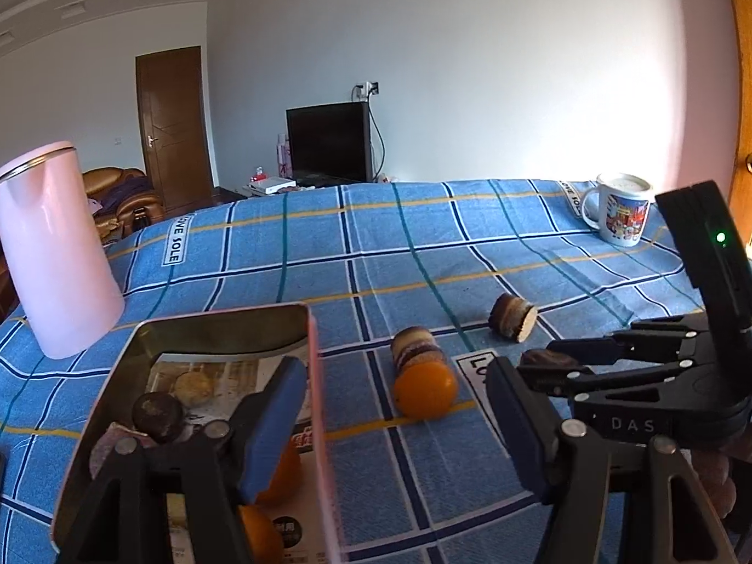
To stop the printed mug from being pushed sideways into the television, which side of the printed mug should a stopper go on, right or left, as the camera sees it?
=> left
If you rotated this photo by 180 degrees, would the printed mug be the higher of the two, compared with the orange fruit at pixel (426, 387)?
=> no
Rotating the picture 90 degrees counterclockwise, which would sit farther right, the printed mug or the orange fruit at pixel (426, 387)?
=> the orange fruit
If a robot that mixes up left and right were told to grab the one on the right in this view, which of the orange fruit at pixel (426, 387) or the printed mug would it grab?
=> the orange fruit
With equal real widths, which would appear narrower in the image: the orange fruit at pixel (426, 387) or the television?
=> the television
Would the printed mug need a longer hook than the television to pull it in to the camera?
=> no
